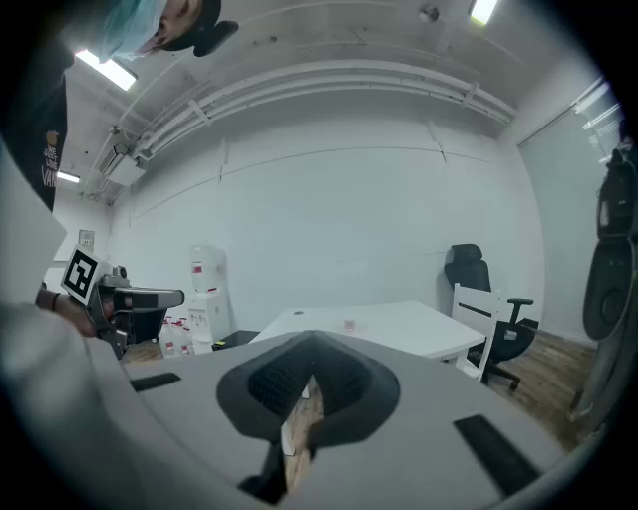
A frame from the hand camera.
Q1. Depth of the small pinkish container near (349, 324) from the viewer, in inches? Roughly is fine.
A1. 28

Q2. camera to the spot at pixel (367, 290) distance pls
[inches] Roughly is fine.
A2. 48

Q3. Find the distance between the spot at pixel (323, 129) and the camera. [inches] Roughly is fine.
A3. 53

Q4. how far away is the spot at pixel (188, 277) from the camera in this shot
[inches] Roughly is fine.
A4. 57

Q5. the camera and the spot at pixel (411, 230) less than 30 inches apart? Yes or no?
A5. No

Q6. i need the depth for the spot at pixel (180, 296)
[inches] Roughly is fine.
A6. 7

